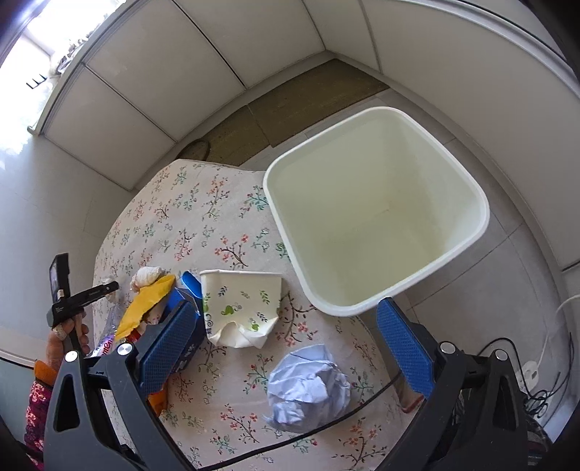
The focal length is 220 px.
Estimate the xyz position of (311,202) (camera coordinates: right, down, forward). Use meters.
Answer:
(0.044, -0.064, 0.375)

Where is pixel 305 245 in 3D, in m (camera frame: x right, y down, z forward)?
(0.028, 0.007, 0.305)

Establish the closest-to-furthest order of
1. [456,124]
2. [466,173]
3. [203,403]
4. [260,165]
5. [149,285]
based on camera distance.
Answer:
[466,173]
[203,403]
[149,285]
[456,124]
[260,165]

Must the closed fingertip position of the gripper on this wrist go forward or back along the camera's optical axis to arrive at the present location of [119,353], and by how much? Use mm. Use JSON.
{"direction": "back", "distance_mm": 71}

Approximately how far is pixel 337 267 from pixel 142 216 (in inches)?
17.54

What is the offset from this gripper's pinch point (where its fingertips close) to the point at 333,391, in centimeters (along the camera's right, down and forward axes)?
(3.8, 8.7, 2.0)

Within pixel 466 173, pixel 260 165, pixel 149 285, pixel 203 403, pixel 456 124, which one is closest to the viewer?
pixel 466 173

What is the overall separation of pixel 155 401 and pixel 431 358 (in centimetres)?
35.5

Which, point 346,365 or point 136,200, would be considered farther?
point 136,200

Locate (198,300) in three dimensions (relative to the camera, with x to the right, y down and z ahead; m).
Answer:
(-0.098, 0.069, 0.233)

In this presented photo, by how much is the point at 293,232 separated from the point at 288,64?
90.0cm

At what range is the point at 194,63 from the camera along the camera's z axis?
61.8cm

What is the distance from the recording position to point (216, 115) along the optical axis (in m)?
0.887

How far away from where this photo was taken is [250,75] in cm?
75.8

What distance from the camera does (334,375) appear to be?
15.5 centimetres

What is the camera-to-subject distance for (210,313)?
0.210 m

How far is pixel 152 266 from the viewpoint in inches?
13.97

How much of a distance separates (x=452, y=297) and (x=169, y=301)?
1.675ft

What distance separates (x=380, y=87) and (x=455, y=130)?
0.351m

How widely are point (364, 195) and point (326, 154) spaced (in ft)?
0.472

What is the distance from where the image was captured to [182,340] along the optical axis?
89 millimetres

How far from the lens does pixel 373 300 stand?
187mm

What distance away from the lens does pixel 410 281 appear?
0.179 metres

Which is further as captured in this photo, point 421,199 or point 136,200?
point 136,200

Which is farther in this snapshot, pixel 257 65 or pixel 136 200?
pixel 257 65

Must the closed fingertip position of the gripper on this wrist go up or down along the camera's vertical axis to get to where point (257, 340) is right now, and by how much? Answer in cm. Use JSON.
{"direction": "down", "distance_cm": 6.0}

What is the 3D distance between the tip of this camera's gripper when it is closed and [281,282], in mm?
91
